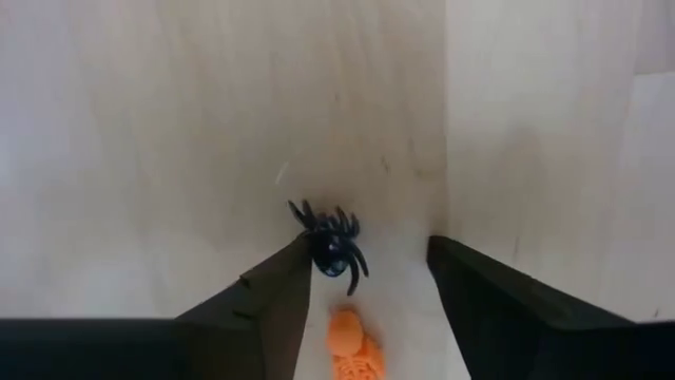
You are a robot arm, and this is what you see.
(1) How far off is the tiny orange trinket at pixel [353, 346] from the black spider at pixel [332, 242]?
Options: 1.1cm | 2.0cm | 7.3cm | 3.8cm
Solution: 3.8cm
(2) Please tell me the depth of the tiny orange trinket at pixel [353, 346] as seen from the camera.
Options: 17.7cm | 11.4cm | 27.6cm
Solution: 11.4cm
(3) Point [370, 58] is how far from point [636, 37]?
Options: 7.0cm | 2.4cm | 4.1cm
Solution: 7.0cm
(4) Please estimate how far point [272, 52] lies from point [580, 38].
Options: 3.8cm | 8.3cm
Solution: 8.3cm
(5) From where this photo was taken, how far away is the black spider at pixel [332, 242]?
Options: 4.9cm | 10.5cm
Solution: 10.5cm
(6) how far point [46, 230] from point [209, 242]
Options: 11.5cm | 5.9cm
Solution: 5.9cm
